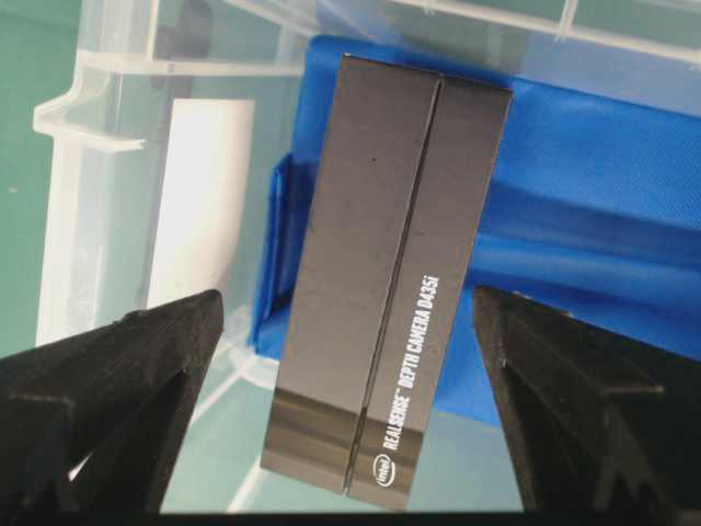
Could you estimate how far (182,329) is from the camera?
0.138 meters

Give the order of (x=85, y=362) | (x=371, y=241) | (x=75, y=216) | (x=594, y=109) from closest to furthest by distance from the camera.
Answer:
(x=85, y=362), (x=75, y=216), (x=371, y=241), (x=594, y=109)

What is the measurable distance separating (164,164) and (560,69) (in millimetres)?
123

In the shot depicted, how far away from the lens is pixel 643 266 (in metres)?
0.284

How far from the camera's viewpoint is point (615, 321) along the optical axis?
29.4cm

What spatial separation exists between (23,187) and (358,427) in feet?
0.683

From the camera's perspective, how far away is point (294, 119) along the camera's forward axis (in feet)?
0.933

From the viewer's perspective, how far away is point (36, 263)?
1.147 ft

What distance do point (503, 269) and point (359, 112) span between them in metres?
0.118

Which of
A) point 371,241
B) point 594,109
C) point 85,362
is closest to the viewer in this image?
point 85,362

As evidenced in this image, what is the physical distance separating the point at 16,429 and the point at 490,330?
0.099m

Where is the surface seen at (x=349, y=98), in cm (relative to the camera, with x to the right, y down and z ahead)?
(0.1, -5.1, 20.9)

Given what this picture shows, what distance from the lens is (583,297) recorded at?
0.967 ft

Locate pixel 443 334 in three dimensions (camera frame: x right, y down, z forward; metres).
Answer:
(0.030, 0.019, 0.221)

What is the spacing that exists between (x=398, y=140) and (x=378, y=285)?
0.045m

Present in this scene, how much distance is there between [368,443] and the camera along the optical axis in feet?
0.771

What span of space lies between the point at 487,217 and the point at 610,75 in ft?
0.312

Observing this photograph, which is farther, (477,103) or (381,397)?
(381,397)

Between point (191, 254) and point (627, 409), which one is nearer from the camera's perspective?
point (627, 409)

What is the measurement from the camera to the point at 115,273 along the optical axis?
20.7 centimetres

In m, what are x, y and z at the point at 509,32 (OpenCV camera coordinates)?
(0.040, -0.059, 0.175)

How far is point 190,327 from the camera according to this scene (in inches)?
5.56

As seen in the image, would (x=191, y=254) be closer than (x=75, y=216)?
No
